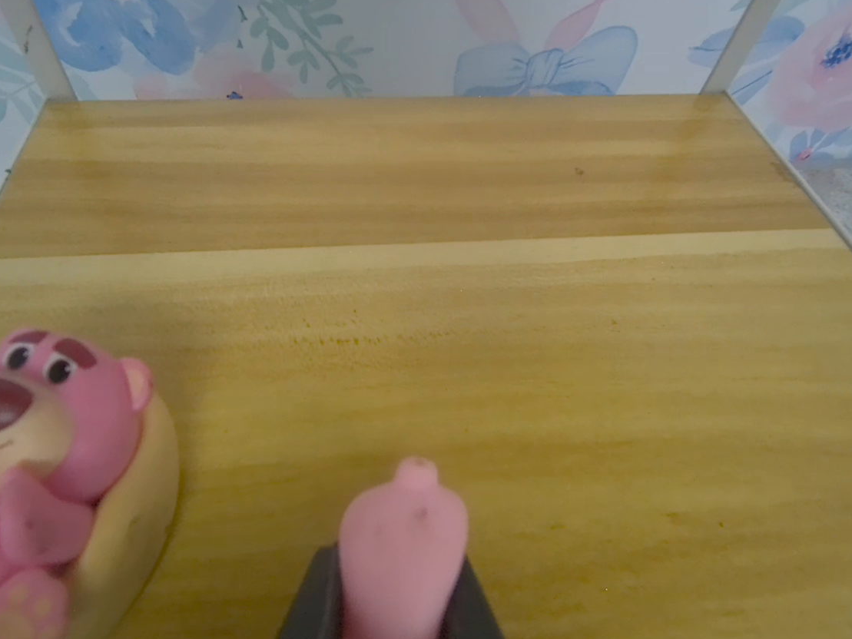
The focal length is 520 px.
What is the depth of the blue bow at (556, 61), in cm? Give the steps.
Actual size ≈ 14.2 cm
Edges: (456, 64), (631, 60)
Size in the image = √((631 − 456)² + (64 − 60)²) = 175 px
Distance from the camera = focal length × actual size / size in the image = 520 × 14.2 / 175 = 42.2 cm
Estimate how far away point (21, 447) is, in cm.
9.0
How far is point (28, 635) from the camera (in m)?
0.083
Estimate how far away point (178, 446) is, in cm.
12.7
